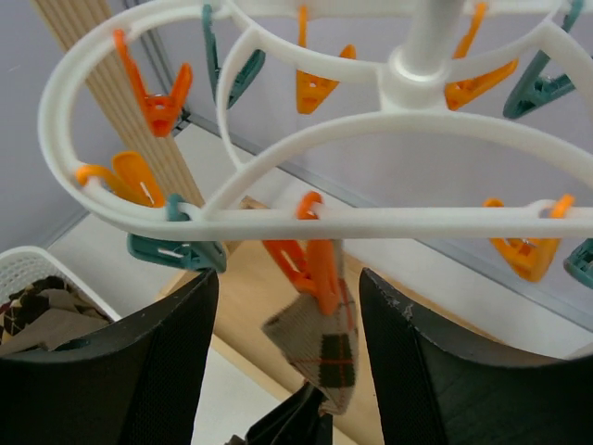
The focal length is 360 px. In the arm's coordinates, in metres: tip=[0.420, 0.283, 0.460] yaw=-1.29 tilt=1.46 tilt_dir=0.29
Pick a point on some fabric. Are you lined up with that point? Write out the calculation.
Fabric: pixel (318, 343)
Where the gripper would land, going straight down: (291, 300)
Gap right in the picture ≈ 0.012 m
Gap up in the picture ≈ -0.015 m
Picture right, in the arm's axes = (cos(yaw), sin(yaw)) = (cos(-1.29), sin(-1.29)) = (0.277, -0.961)
Picture up, in the arm's axes = (-sin(yaw), cos(yaw)) = (0.961, 0.277)
Move = gap right × picture right + gap up × picture up = 0.012 × (0.277, -0.961) + (-0.015) × (0.961, 0.277) = (-0.011, -0.016) m
Target = tip + move = (0.420, 0.283) + (-0.011, -0.016) = (0.409, 0.267) m
Length of the move = √((-0.011)² + (-0.016)²) = 0.019 m
Lined up (within 0.02 m)? 0.019 < 0.02, so yes
